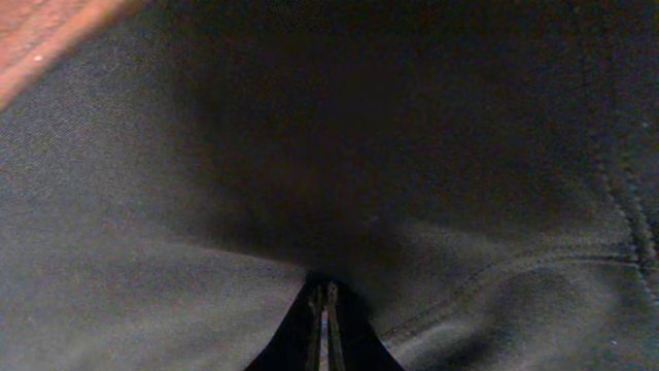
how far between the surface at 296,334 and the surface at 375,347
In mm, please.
15 mm

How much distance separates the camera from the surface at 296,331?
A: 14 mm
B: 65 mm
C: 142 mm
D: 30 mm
B

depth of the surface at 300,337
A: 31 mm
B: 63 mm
B

